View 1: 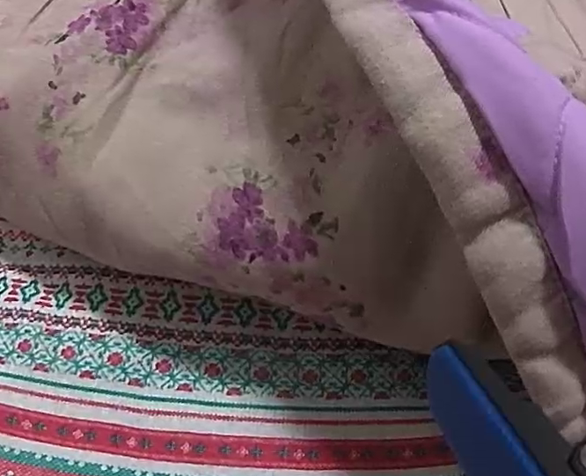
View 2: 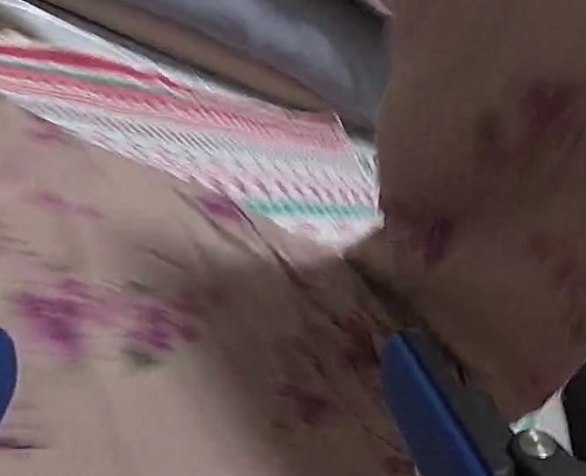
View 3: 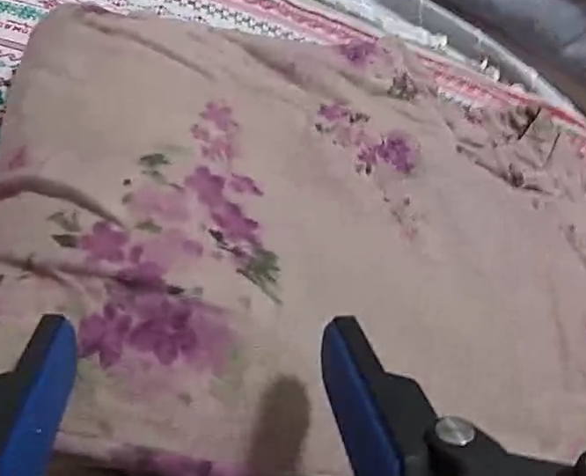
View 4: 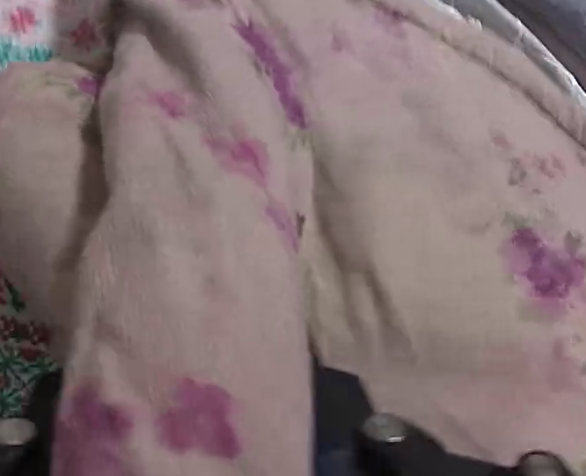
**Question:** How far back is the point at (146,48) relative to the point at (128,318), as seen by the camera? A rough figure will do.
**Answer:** 4 cm

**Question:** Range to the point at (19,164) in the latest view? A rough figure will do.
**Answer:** 11 cm

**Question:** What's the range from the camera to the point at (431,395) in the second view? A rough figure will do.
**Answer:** 10 cm

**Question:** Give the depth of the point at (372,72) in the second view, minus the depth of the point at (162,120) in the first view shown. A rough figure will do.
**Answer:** 49 cm

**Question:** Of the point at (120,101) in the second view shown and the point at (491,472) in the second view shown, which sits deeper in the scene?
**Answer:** the point at (120,101) in the second view shown

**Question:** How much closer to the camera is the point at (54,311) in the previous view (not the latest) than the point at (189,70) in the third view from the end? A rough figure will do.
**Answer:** 43 cm

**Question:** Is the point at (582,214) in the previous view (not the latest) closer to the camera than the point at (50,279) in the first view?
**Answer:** no

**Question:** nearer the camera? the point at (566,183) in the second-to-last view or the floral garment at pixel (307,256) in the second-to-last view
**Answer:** the floral garment at pixel (307,256) in the second-to-last view

